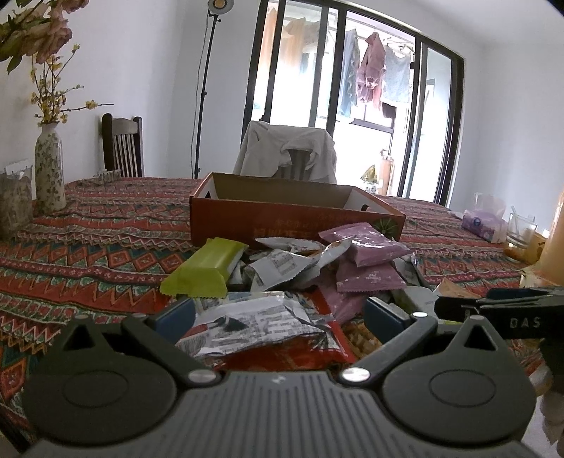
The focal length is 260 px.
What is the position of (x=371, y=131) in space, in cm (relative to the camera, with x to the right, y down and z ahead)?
(144.3, -165.1, 379.7)

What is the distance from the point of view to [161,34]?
112.6 centimetres

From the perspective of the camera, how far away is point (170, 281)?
0.207m

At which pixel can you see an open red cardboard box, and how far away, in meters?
[268,218], 0.359 meters

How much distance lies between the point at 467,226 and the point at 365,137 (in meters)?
3.570

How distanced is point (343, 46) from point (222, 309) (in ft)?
8.357

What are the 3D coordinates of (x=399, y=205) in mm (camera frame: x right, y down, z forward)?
(403, -99, 827)

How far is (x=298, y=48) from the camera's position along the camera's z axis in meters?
2.245

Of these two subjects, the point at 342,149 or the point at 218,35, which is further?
the point at 342,149

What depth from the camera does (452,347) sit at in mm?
63

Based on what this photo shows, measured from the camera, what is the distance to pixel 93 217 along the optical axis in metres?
0.411

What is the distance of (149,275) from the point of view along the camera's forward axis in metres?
0.277

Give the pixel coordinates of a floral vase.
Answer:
(49,165)

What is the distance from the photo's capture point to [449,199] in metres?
2.600

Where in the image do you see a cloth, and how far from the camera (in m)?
[265,149], 1.356 m

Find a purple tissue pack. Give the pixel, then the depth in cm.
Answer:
(482,225), 60.0 cm

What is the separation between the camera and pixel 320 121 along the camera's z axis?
221.1cm

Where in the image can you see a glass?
(521, 229)

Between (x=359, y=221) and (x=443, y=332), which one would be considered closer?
(x=443, y=332)

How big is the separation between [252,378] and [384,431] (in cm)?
3.4

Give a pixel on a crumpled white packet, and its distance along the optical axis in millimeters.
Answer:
(253,323), 175 millimeters

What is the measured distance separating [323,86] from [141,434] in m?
2.510

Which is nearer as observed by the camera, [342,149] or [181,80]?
[181,80]
